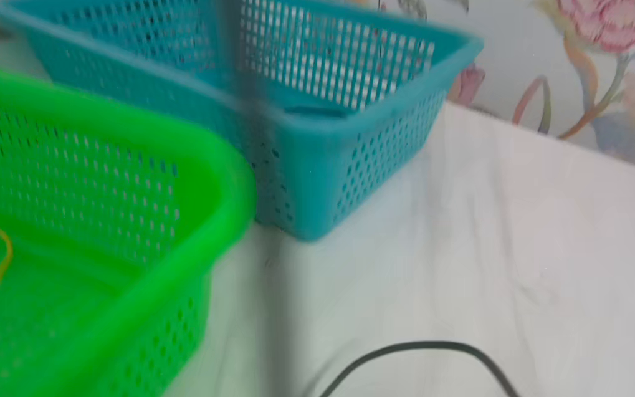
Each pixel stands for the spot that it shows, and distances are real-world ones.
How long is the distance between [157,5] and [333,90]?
0.200 metres

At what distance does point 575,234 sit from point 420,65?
0.211m

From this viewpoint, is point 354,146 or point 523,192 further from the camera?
point 523,192

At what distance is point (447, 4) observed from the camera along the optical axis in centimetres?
58.6

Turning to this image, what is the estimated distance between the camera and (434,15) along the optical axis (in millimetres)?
603

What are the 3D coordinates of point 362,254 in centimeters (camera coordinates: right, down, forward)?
(3.4, 3.9, 30.2)

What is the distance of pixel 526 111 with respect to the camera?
0.562 meters

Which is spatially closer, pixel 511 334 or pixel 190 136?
pixel 190 136

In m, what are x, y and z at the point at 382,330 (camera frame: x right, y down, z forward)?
(0.040, 0.076, 0.248)

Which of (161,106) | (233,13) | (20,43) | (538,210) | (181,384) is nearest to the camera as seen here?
(181,384)

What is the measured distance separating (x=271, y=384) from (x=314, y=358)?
0.027 meters

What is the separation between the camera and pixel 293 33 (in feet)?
1.659

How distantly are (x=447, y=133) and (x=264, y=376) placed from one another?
0.341 meters

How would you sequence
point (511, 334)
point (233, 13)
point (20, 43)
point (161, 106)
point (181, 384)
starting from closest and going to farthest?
point (181, 384)
point (511, 334)
point (161, 106)
point (20, 43)
point (233, 13)

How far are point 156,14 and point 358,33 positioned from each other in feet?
0.710

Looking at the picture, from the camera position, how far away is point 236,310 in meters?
0.260

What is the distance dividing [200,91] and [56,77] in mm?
199

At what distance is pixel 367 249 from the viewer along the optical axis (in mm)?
307

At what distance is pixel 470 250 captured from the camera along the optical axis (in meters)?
0.309

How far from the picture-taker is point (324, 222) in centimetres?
29.6

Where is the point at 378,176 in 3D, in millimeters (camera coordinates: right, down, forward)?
(52, -16, 347)

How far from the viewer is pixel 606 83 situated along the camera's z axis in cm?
48.9

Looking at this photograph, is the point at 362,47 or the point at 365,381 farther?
the point at 362,47
